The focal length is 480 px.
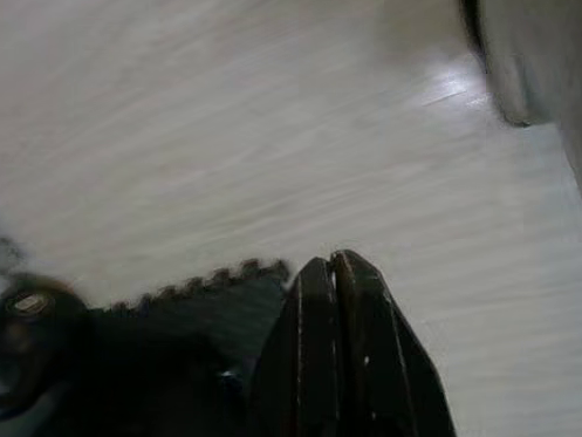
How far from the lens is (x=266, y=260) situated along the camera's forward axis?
0.710 metres

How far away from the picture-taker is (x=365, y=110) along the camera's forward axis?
1.947 ft

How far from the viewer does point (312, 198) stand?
65.1 centimetres

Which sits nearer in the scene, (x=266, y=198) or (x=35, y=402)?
(x=266, y=198)

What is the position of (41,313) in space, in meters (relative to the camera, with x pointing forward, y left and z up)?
(0.814, 0.427, -0.162)

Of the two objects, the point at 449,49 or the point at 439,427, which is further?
the point at 449,49

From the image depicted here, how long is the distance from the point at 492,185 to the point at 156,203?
47.4cm

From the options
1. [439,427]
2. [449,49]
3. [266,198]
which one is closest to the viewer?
[439,427]

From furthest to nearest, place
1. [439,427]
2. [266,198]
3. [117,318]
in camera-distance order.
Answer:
[117,318]
[266,198]
[439,427]

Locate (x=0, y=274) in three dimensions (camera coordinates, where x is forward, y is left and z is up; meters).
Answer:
(0.841, 0.513, -0.099)

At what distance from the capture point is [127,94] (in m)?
0.645

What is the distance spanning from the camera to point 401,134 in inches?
23.35

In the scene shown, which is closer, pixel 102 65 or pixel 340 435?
pixel 340 435

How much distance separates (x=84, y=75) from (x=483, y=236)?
57.7cm

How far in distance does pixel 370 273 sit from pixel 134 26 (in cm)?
61.1

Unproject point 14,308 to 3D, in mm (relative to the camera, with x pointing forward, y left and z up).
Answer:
(820, 476, -155)

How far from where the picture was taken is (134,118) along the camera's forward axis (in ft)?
2.165

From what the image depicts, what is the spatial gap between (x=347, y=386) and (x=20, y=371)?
2.936 ft

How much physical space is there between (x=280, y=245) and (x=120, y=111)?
291 millimetres

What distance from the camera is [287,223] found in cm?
67.4

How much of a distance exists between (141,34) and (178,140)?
14.0 cm

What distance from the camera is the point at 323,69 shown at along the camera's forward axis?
579mm

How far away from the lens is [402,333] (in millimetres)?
78
